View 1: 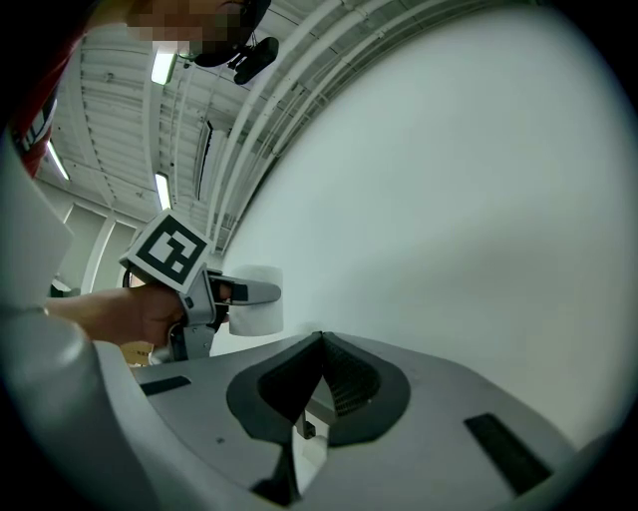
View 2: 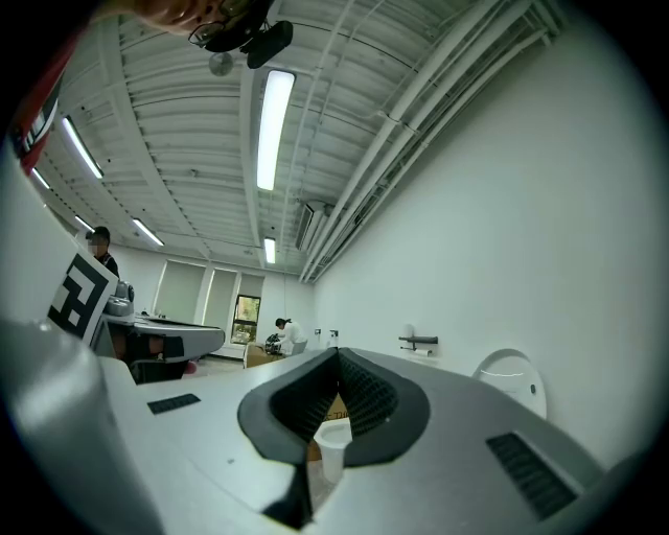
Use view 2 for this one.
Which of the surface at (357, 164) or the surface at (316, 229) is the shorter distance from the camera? The surface at (357, 164)
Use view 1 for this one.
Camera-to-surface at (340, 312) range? 26.0 cm
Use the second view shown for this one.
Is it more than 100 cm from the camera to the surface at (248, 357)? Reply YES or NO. YES
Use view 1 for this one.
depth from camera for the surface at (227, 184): 165.0 cm
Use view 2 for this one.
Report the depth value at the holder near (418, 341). 106.4 cm
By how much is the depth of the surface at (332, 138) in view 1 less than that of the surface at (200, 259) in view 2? 379.1 cm
